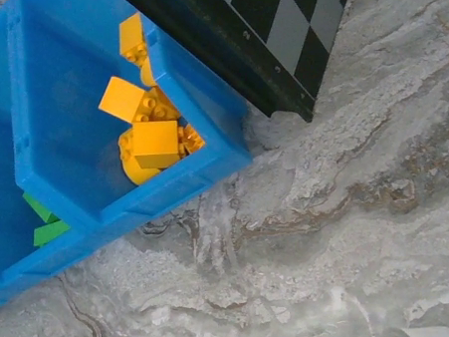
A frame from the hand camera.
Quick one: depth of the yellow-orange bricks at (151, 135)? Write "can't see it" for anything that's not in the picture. approximately 13.4 inches
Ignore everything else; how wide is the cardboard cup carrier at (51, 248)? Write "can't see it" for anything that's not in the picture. can't see it
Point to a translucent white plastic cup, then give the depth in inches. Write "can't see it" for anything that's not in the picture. can't see it
